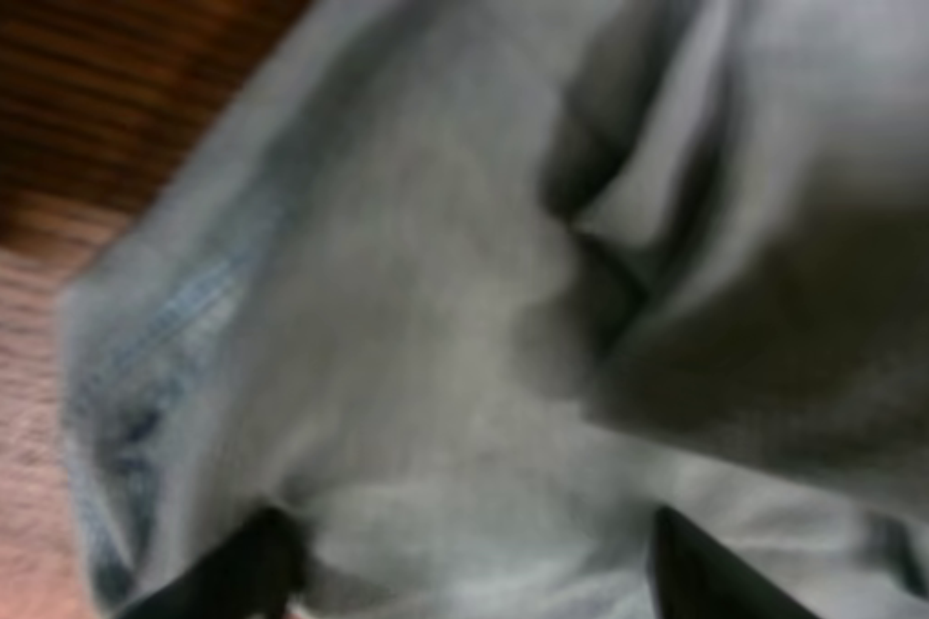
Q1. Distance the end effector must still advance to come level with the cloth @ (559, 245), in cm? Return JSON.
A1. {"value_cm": 0.9}

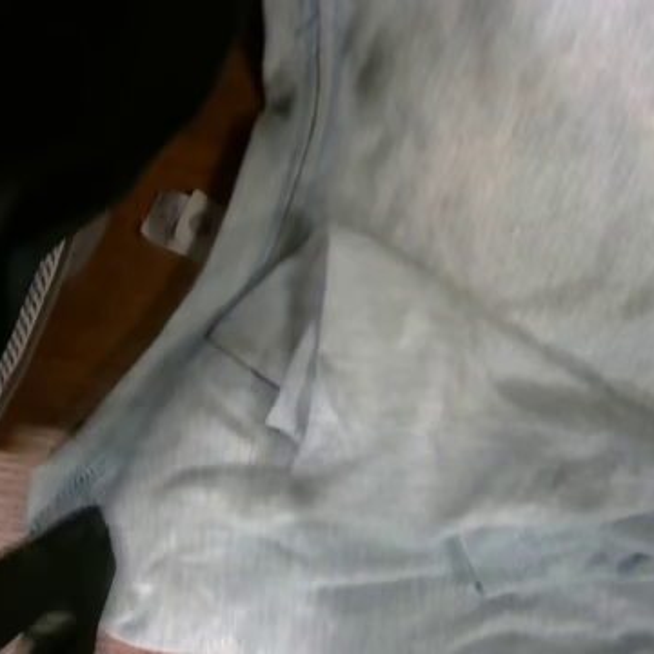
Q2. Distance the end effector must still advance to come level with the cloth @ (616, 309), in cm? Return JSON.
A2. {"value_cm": 10.3}

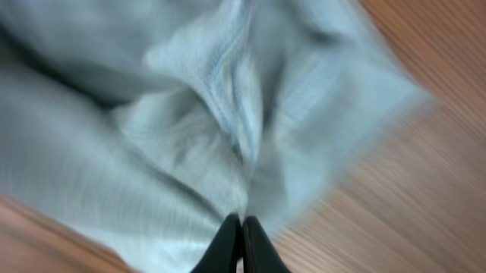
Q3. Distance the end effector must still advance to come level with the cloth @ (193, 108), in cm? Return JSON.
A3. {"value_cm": 6.8}

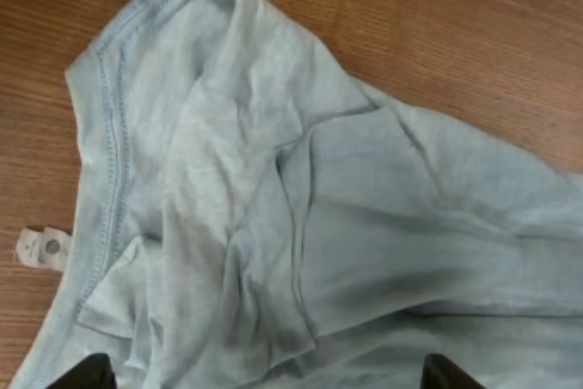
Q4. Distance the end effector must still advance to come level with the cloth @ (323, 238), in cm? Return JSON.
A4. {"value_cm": 17.0}

